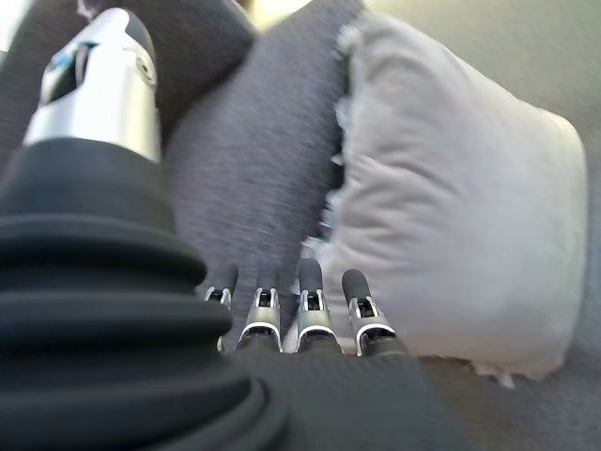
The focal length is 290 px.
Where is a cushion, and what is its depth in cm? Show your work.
Position in the image: (462, 213)
Edges: (442, 356), (472, 69)
Apparent size = √((472 − 442)² + (356 − 69)²) = 289 px
Real size ≈ 30.2 cm
Distance from the camera = focal length × real size ÷ apparent size = 290 × 30.2 ÷ 289 = 30.3 cm
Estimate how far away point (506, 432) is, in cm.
41.1
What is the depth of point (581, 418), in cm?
36.1
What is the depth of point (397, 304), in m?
0.275
